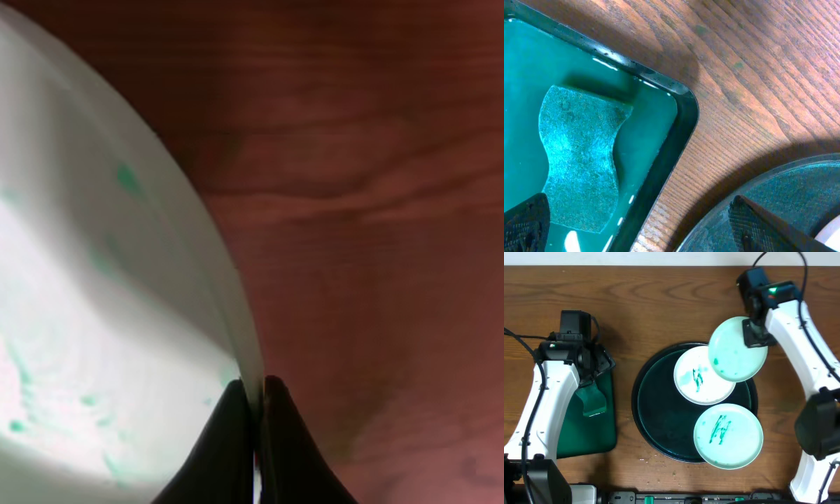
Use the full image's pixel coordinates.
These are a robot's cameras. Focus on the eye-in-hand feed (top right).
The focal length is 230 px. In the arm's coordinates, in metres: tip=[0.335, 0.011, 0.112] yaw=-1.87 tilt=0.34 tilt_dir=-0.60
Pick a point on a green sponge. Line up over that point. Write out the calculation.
Green sponge: at (582, 164)
Where the gripper would land: (625, 146)
Offset right in the image ≈ -0.037 m
Offset up in the image ≈ -0.010 m
Image right, in the arm's axes = (cos(yaw), sin(yaw)) = (cos(-1.87), sin(-1.87)) = (-0.295, -0.956)
Image up, in the arm's axes = (-sin(yaw), cos(yaw)) = (0.956, -0.295)
Move = offset right × image right + offset up × image up = -0.037 × (-0.295, -0.956) + (-0.010) × (0.956, -0.295) = (0.001, 0.038) m
New position = tip + move = (0.335, 0.011) + (0.001, 0.038) = (0.336, 0.049) m
Length of the move = √(0.001² + 0.038²) = 0.038 m
Lined up already (within 0.02 m)? 0.038 ≥ 0.02, so no
